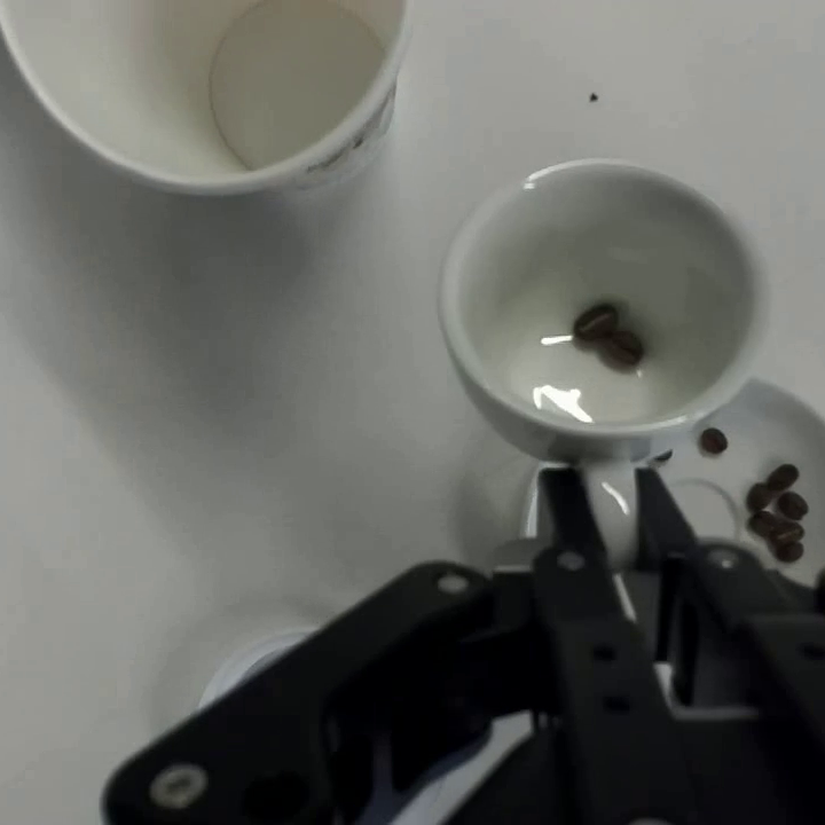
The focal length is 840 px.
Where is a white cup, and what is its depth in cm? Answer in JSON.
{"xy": [597, 233], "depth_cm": 18.2}
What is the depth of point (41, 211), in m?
0.294
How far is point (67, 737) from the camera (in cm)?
32.3
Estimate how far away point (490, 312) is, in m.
0.181
